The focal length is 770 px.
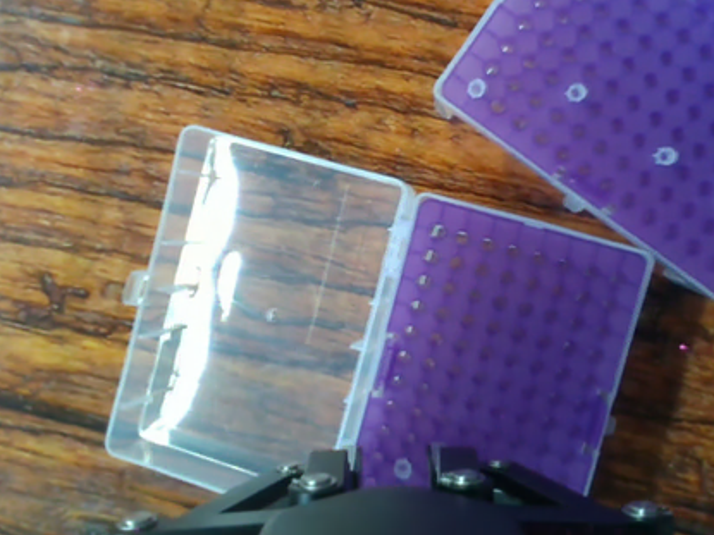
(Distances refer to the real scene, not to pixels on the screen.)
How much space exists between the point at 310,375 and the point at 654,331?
0.136 metres

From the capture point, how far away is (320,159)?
278 millimetres

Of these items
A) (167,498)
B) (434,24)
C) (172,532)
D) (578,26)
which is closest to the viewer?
(172,532)

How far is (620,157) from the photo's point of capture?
0.251 m

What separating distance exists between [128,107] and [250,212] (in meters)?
0.061

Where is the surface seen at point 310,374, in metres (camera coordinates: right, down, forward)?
(-0.018, 0.042, 0.308)

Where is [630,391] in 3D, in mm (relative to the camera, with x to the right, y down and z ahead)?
(108, 49, 302)

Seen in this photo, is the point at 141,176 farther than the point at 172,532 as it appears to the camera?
Yes

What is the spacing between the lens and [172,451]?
0.314 m

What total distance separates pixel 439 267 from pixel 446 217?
0.017 m

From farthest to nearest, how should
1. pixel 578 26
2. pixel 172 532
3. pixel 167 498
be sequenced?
pixel 167 498 → pixel 578 26 → pixel 172 532

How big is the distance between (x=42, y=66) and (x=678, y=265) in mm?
245

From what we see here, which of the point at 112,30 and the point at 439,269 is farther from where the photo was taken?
the point at 112,30

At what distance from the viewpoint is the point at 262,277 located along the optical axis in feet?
1.004

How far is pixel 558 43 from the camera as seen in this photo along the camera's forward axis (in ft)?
0.818

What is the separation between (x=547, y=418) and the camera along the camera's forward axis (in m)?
0.259

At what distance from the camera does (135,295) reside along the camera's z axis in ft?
0.956

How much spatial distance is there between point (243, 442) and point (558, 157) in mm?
164

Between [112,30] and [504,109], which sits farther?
[112,30]

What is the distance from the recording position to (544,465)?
26.0 cm

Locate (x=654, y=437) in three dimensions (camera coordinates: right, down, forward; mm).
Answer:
(117, 67, 302)

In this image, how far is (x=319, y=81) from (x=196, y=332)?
10.9cm

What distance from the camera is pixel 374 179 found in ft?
0.978
